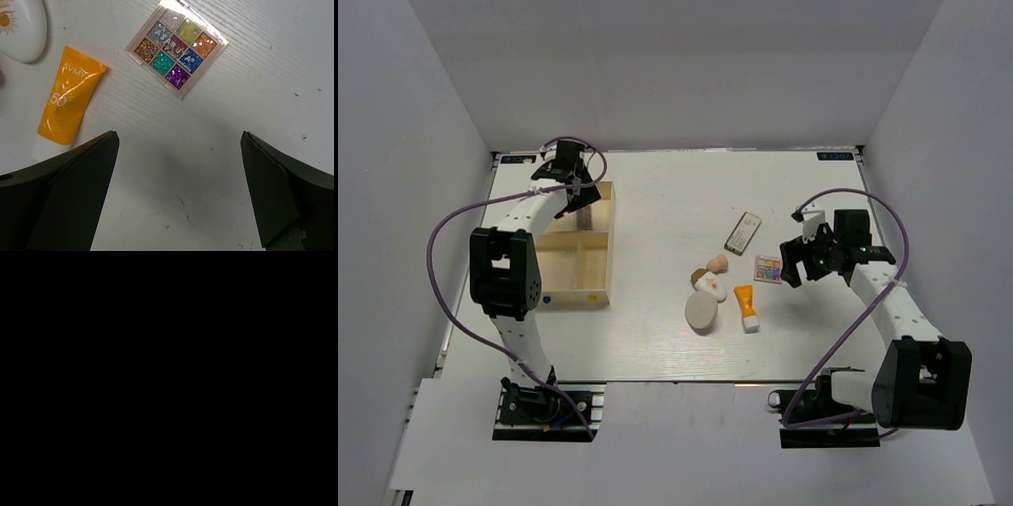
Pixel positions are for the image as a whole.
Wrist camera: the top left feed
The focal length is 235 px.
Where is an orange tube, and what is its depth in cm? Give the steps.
Location: (67, 98)
Edges: (48, 101), (83, 117)
Span in the image = √((83 - 48)² + (117 - 101)²) = 38 px
True span ≈ 3.6 cm
Depth = focal length · true span / span in the image = 235 · 3.6 / 38 = 22.3 cm
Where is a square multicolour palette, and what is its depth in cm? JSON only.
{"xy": [177, 43], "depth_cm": 22.0}
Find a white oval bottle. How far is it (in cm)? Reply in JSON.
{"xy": [19, 14], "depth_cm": 20.5}
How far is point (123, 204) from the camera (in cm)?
25.8
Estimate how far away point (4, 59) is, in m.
0.236
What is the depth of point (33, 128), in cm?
24.8
